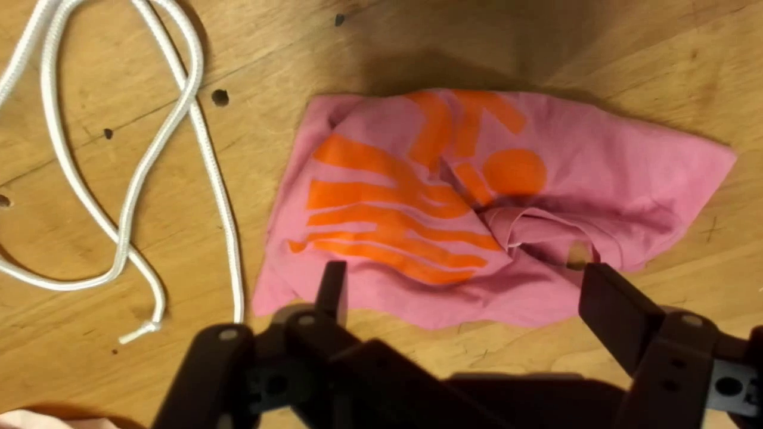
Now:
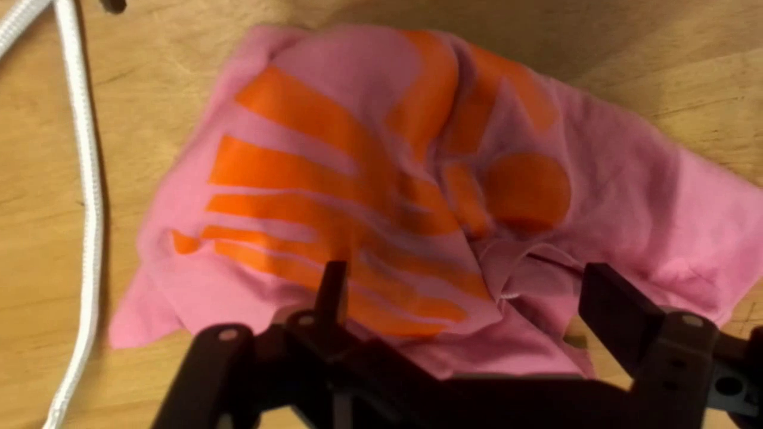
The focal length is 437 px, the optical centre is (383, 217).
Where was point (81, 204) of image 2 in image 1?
[220, 228]
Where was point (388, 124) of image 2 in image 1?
[410, 154]
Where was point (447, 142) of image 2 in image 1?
[453, 152]
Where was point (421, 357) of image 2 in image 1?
[460, 295]
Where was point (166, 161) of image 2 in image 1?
[268, 191]
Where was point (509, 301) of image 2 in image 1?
[518, 247]
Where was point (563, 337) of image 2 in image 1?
[566, 264]
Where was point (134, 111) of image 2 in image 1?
[244, 164]
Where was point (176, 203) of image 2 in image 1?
[289, 224]
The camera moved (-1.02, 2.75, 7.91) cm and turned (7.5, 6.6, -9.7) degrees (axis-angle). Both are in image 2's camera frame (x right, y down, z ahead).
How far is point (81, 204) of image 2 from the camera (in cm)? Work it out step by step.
Match in image 1: (220, 228)
Lens distortion: small
Without the rotation = (220, 228) rotated by (-7.5, -6.6, 9.7) degrees = (154, 254)
Parallax in x = 154 − 81 = 73 px
Pixels from centre = 154 − 383 = -229 px
Depth = (focal length × move right − pixels from centre × move ahead) / parallax = (437 × (-1.02) − (-229) × 7.91) / 73 = (-445.74 − (-1811.39)) / 73 = 1365.65 / 73 = 18.7 cm
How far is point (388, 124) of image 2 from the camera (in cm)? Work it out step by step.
Match in image 1: (410, 154)
Lens distortion: small
Without the rotation = (410, 154) rotated by (-7.5, -6.6, 9.7) degrees = (365, 213)
Parallax in y = 213 − 124 = 89 px
Pixels from centre = 213 − 217 = -4 px
Depth = (focal length × move down − pixels from centre × move ahead) / parallax = (437 × 2.75 − (-4) × 7.91) / 89 = (1201.75 − (-31.64)) / 89 = 1233.39 / 89 = 13.9 cm
